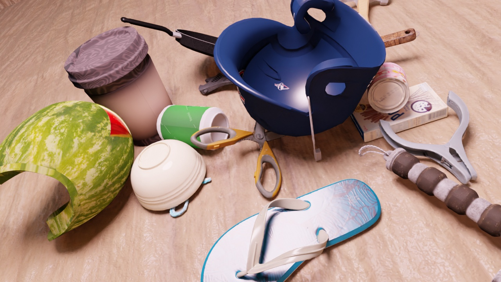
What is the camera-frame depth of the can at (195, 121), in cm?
75.8
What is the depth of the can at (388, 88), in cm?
62.5
